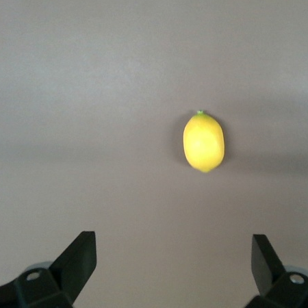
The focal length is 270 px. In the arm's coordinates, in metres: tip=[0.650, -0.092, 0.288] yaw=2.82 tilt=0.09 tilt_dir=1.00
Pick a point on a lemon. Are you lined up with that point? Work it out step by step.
Lemon: pixel (204, 142)
Going straight down, the gripper lands at: (187, 160)
Offset right in the picture ≈ 0.026 m
Offset up in the picture ≈ 0.030 m
Picture right, in the arm's axes = (cos(yaw), sin(yaw)) = (cos(2.82), sin(2.82)) = (-0.949, 0.316)
Picture up, in the arm's axes = (-sin(yaw), cos(yaw)) = (-0.316, -0.949)
Move = offset right * picture right + offset up * picture up = 0.026 * (-0.949, 0.316) + 0.030 * (-0.316, -0.949) = (-0.034, -0.020) m
New position = tip + move = (0.650, -0.092) + (-0.034, -0.020) = (0.616, -0.112) m
Length of the move = sqrt((-0.034)^2 + (-0.020)^2) = 0.039 m
Lined up (within 0.02 m)? 0.039 >= 0.02, so no
